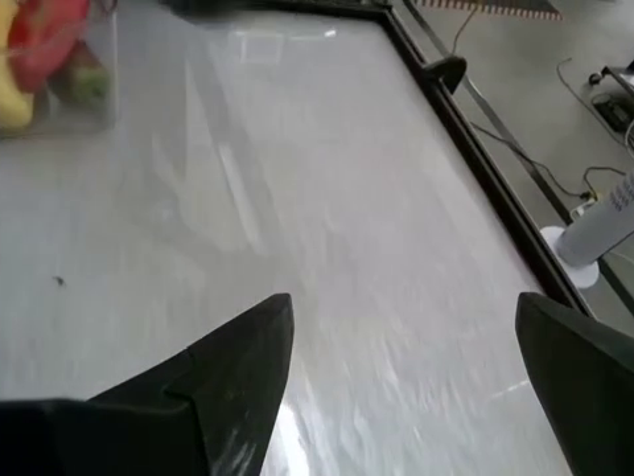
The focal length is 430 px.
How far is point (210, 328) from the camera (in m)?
0.312
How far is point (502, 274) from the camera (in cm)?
43.4
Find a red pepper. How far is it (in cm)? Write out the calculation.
Position in the image: (48, 27)
Edge pixels: (12, 29), (70, 51)
Apparent span = √((70 - 12)² + (51 - 29)²) = 62 px
Actual span ≈ 4.5 cm
Distance from the camera = focal length × actual span / apparent span = 430 × 4.5 / 62 = 31.2 cm
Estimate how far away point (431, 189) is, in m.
0.474
